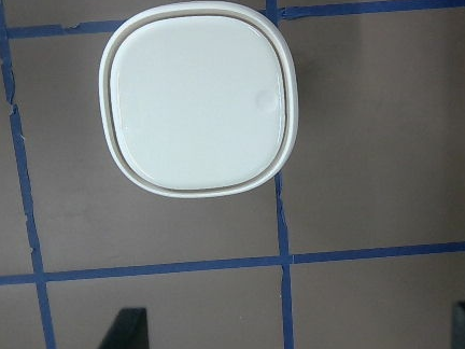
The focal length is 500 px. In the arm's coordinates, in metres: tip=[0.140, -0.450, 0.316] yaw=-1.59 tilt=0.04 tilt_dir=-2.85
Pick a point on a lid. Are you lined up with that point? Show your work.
Lid: at (198, 99)
Going straight down, the gripper lands at: (268, 150)
Gap right in the picture ~ -0.050 m
Gap up in the picture ~ 0.059 m
Picture right, in the arm's axes = (cos(yaw), sin(yaw)) = (cos(-1.59), sin(-1.59)) = (-0.019, -1.000)
Picture up, in the arm's axes = (-sin(yaw), cos(yaw)) = (1.000, -0.019)
Move = gap right * picture right + gap up * picture up = -0.050 * (-0.019, -1.000) + 0.059 * (1.000, -0.019) = (0.060, 0.049) m
New position = tip + move = (0.140, -0.450) + (0.060, 0.049) = (0.200, -0.401) m
Length of the move = sqrt(0.060**2 + 0.049**2) = 0.077 m
Lined up (within 0.02 m)? 0.077 >= 0.02, so no
